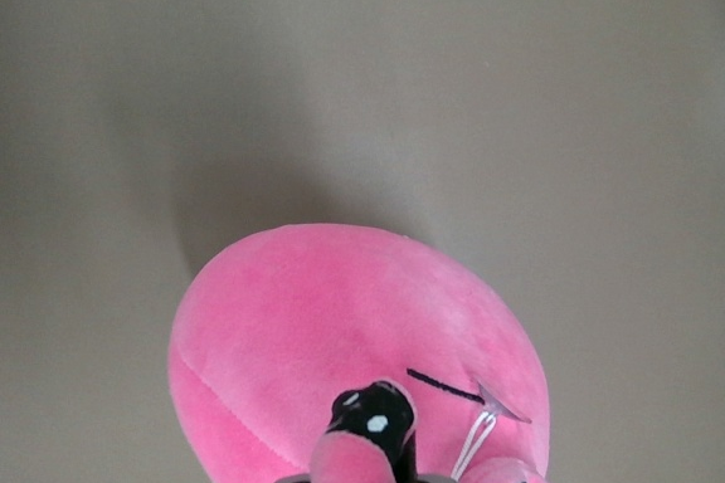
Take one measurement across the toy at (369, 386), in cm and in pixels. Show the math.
True size ≈ 14.7 cm
Edge pixels: (192, 442), (528, 337)
Apparent size = √((528 − 192)² + (442 − 337)²) = 352 px
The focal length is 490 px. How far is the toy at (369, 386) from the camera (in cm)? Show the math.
Depth = focal length × true size / apparent size = 490 × 14.7 / 352 = 20.5 cm
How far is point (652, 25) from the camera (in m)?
0.39
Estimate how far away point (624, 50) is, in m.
0.39
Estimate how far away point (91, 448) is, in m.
0.37
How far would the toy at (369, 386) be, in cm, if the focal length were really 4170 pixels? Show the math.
Depth = focal length × true size / apparent size = 4170 × 14.7 / 352 = 174.1 cm
